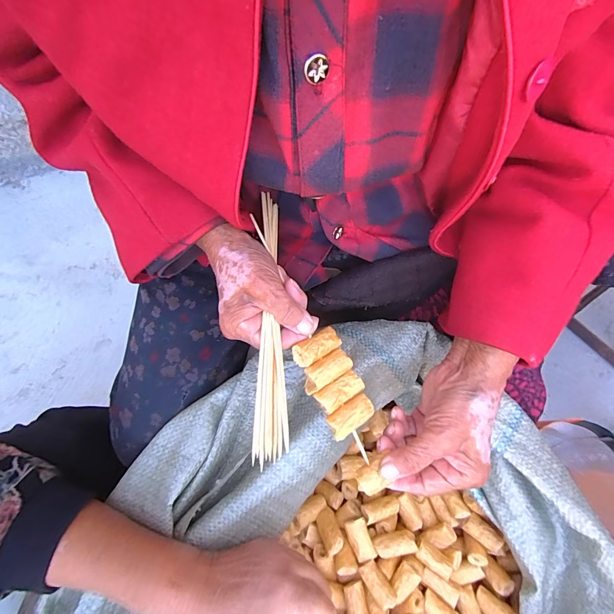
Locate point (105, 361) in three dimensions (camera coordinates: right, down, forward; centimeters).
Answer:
(-46.2, 12.5, 80.9)

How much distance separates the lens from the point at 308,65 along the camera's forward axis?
196 mm

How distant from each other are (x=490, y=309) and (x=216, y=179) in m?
0.228

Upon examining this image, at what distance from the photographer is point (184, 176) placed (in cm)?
25.2

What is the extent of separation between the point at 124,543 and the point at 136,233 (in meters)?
0.243

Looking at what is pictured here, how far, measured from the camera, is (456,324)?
30.4cm

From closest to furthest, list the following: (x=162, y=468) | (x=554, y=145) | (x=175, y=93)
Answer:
(x=175, y=93) → (x=554, y=145) → (x=162, y=468)

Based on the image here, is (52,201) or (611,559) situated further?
(52,201)

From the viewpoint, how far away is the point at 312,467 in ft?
1.076

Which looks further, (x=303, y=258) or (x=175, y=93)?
(x=303, y=258)

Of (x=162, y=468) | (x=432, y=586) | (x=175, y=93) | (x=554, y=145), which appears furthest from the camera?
(x=432, y=586)

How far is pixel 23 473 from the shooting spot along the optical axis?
281mm

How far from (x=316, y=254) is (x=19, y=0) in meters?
0.259

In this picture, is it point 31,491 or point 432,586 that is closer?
point 31,491

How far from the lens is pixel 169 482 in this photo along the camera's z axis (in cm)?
31.0

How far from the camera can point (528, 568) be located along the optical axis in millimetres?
327

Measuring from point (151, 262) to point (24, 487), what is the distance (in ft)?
0.652

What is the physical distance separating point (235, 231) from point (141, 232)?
7.5cm

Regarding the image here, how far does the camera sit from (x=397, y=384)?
360mm

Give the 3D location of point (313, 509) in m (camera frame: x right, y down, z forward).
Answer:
(0.007, 0.216, 0.376)

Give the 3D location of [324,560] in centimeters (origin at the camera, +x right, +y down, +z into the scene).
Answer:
(1.7, 25.6, 35.7)

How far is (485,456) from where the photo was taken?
26.3cm

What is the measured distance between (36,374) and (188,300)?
0.668 meters
